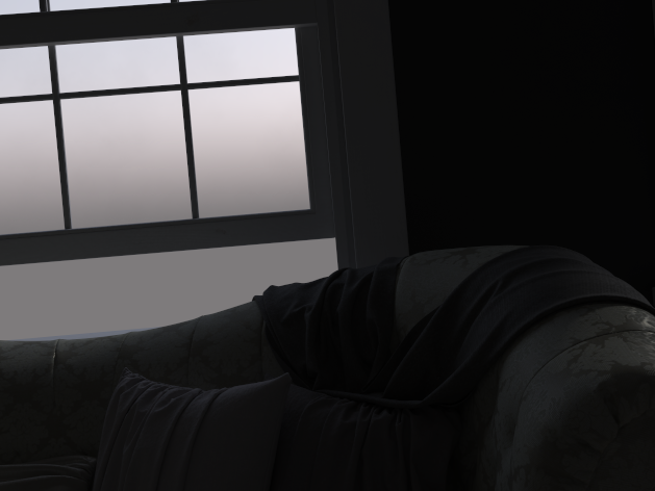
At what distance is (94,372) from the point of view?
259 centimetres

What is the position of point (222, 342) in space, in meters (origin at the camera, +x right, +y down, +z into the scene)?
(-0.29, 0.27, 2.57)

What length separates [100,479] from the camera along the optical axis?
2.29 metres

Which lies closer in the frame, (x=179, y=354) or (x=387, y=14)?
(x=179, y=354)

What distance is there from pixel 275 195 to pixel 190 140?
340mm

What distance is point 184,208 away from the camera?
10.4ft

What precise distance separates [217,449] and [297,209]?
120cm

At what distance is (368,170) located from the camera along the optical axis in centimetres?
306

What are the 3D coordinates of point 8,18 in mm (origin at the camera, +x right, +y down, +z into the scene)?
(-1040, -745, 3092)

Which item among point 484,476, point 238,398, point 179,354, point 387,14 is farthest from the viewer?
point 387,14

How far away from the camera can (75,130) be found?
3.17 meters

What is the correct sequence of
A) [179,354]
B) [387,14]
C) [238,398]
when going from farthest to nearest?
[387,14], [179,354], [238,398]

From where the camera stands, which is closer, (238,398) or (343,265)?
(238,398)

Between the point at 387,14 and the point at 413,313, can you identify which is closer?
the point at 413,313

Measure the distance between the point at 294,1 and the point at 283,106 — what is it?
1.15 ft

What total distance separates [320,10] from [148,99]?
0.65 m

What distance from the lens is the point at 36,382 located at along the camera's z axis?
2577 millimetres

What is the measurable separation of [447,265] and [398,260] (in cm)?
22

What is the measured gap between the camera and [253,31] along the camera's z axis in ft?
10.4

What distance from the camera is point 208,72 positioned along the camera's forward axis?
316 centimetres

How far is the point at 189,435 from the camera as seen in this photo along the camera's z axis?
85.7 inches

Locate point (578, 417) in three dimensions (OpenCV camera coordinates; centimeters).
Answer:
(42, 29, 154)

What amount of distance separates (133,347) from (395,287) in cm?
77
